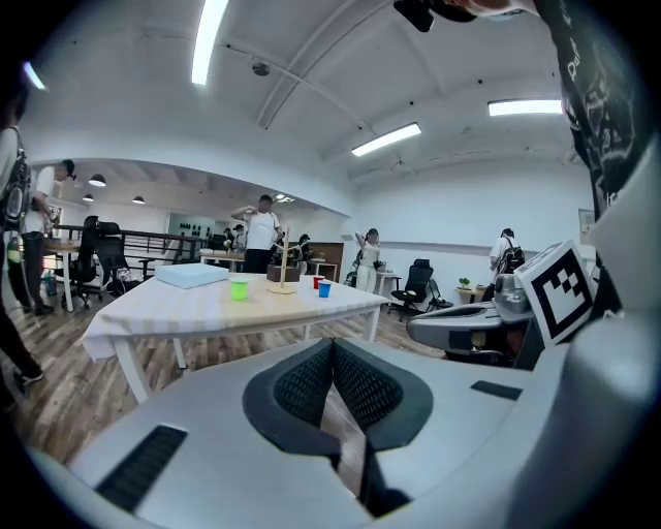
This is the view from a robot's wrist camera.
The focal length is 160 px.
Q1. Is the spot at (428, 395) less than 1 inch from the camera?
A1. Nope.

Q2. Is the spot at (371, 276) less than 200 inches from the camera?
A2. Yep.

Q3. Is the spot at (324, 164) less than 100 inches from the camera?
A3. Nope.

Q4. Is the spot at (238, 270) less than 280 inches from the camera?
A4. Yep.

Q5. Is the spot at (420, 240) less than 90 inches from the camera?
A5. Nope.

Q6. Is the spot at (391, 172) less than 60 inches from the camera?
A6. Nope.

